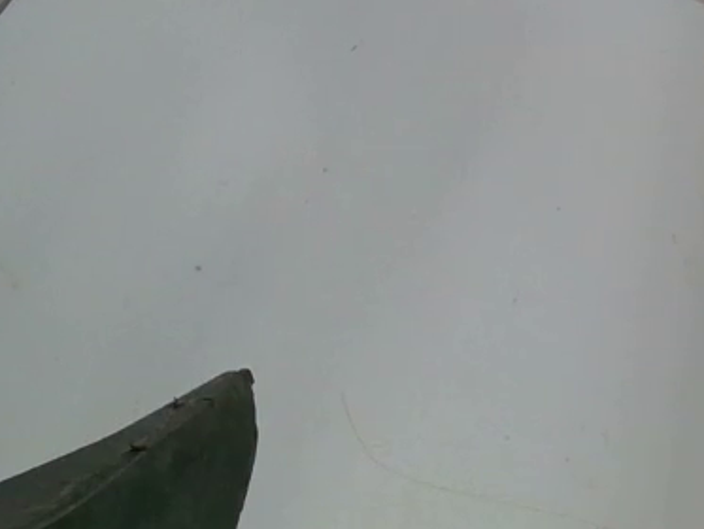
Estimate depth: pixel column 393, row 93.
Answer:
Roughly 18.8 inches
From where this photo was taken, how far away is pixel column 63, row 27?
Answer:
Roughly 18.0 inches
Now find how far pixel column 686, row 23 is from pixel column 393, row 93.
Answer:
Roughly 9.3 inches
camera to pixel column 546, row 70 distance pls
Answer:
Roughly 19.9 inches
Please tell me the depth of pixel column 686, row 23 as seen from the camera.
Answer:
Roughly 21.6 inches
What depth would a depth sensor at the camera report for pixel column 670, row 363?
Answer:
Roughly 16.9 inches
Give me the range from the camera to pixel column 623, row 390.
Answer:
Roughly 16.4 inches
the depth at pixel column 176, row 424?
Answer:
Roughly 4.8 inches
